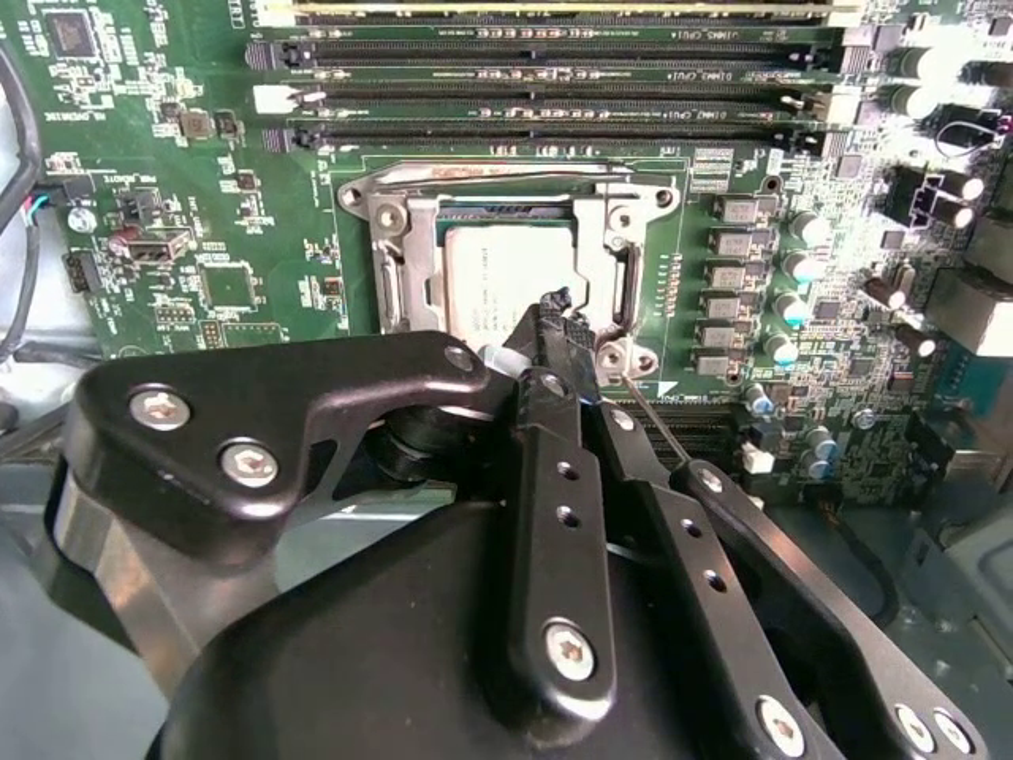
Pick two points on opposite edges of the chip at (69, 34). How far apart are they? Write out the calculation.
True span ~ 1.2 cm
Edges: (53, 39), (92, 29)
Apparent span = sqrt((92 - 53)**2 + (39 - 29)**2) = 40 px
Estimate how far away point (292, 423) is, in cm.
8.1
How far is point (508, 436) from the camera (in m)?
0.107
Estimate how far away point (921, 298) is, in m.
0.202
